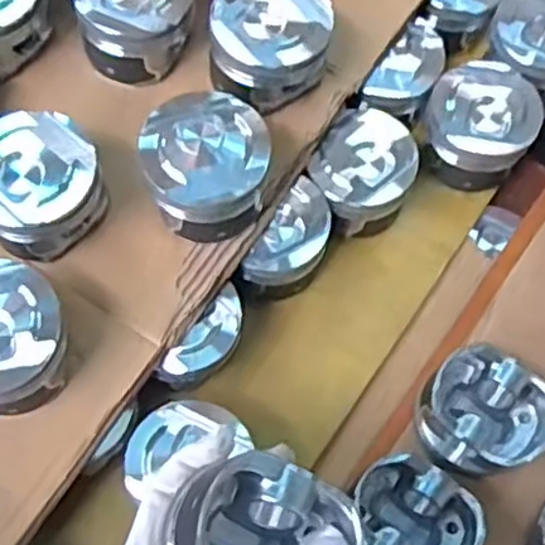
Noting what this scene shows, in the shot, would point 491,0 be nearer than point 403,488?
No

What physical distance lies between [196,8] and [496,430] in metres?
0.376

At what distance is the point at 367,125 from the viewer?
597 mm

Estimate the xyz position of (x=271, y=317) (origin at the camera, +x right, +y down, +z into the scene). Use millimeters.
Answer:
(-1, 36, 587)

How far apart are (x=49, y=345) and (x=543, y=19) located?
0.464 meters

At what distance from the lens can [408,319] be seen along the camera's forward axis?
59.3cm

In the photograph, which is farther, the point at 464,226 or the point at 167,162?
the point at 464,226

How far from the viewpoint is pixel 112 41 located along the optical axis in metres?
0.573

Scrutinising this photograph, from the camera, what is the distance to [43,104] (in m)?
0.587

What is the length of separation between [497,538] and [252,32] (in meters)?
0.396

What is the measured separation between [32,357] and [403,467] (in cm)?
25.6

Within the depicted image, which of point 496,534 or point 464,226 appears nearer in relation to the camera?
point 496,534

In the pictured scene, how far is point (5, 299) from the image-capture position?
44.9 centimetres

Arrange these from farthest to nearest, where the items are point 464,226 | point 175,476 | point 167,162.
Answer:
point 464,226 → point 167,162 → point 175,476

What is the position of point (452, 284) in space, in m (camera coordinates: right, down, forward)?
(0.138, 0.012, 0.608)

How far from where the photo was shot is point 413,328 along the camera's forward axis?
591 mm

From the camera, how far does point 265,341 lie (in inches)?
22.80

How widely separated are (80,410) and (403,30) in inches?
15.36

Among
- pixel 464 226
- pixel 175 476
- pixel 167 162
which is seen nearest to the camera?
pixel 175 476

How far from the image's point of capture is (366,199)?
0.583 m

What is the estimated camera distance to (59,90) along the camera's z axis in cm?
59.1

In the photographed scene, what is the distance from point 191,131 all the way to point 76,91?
13.7 cm

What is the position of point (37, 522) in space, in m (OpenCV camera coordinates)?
(-0.146, 0.156, 0.453)
